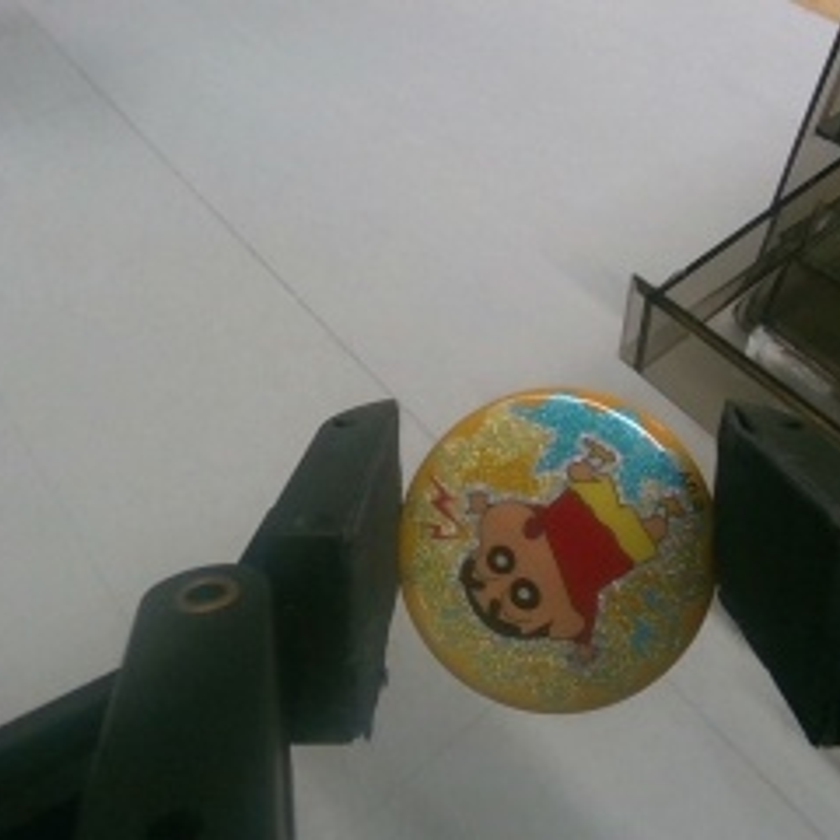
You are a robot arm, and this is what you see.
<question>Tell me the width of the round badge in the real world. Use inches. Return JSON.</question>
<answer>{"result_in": 1.4}</answer>
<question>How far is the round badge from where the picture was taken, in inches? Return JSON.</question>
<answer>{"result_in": 3.3}</answer>
